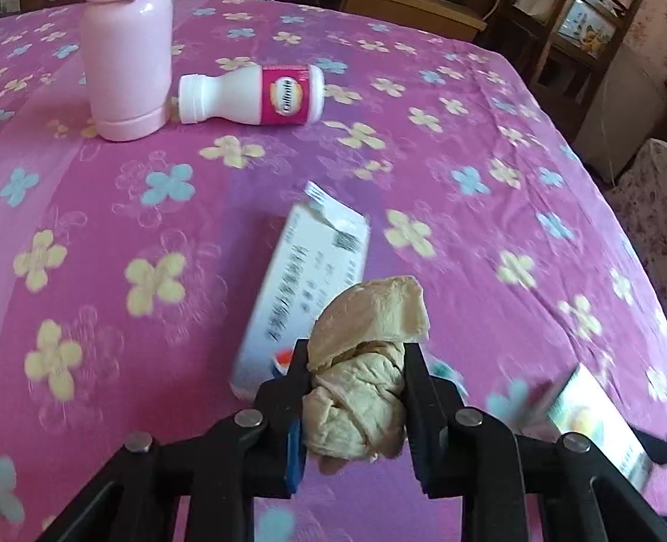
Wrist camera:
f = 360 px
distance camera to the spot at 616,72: 103cm
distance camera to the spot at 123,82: 19cm
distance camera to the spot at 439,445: 7cm
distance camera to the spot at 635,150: 118cm
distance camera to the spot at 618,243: 32cm
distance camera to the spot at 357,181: 26cm
